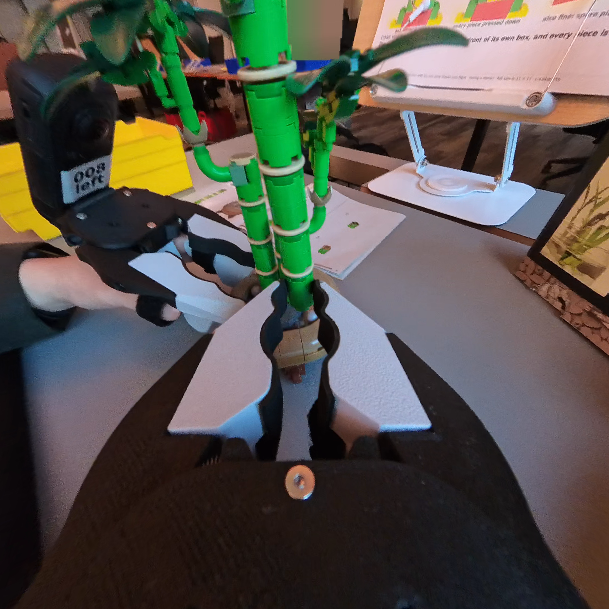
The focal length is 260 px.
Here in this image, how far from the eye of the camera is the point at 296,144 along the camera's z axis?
88 mm

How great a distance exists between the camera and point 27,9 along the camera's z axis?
4123 millimetres

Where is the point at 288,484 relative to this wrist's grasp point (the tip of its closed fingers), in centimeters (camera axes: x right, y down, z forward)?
(-0.2, 4.9, -10.2)

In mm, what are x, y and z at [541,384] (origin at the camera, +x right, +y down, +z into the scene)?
(181, 61, 195)

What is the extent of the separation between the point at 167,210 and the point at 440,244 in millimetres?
310

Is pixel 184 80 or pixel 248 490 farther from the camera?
pixel 184 80

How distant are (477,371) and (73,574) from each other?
0.795 feet

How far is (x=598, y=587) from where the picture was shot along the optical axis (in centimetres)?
12.5

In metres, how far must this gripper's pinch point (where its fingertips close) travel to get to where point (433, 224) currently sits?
0.297

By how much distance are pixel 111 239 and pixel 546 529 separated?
312 mm

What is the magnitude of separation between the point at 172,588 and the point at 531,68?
0.416m

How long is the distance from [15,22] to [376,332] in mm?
7735

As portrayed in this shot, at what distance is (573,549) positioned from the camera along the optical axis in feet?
0.440

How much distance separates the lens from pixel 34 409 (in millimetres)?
211

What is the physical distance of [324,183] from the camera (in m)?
0.129

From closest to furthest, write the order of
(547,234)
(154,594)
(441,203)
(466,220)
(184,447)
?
(154,594)
(184,447)
(547,234)
(466,220)
(441,203)

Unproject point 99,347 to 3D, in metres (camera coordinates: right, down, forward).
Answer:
(-0.202, 0.042, 0.252)

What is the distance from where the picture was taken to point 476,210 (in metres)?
0.373

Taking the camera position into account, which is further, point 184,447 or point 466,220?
point 466,220

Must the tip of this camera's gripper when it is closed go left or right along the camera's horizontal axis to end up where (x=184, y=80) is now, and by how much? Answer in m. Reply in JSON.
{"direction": "left", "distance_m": 0.046}

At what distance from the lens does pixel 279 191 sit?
0.320 feet

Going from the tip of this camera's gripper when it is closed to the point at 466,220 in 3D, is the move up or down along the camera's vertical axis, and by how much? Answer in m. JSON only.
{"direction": "up", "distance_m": 0.107}

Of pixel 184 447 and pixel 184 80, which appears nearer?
pixel 184 447

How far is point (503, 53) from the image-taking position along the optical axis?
259 mm

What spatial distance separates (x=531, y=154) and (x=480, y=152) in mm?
409

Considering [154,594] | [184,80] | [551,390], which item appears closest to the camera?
[154,594]

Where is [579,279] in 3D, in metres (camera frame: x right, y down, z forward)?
(0.234, -0.021, 0.218)
